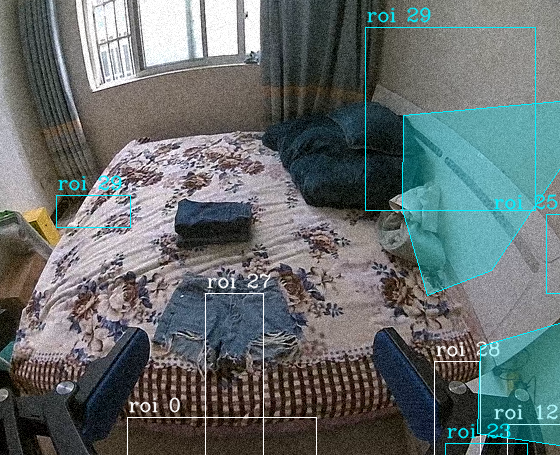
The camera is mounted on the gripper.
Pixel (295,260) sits 1037 mm from the camera.
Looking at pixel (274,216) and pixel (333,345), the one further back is pixel (274,216).
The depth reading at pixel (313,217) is 1241 mm.
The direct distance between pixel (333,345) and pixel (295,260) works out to 369 mm.
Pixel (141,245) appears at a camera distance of 1044 mm.
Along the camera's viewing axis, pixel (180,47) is 1706 mm out.
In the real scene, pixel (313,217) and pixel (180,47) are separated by 1762 mm, point to point.
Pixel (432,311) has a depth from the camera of 870 mm.
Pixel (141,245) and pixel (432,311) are 1217 mm apart.
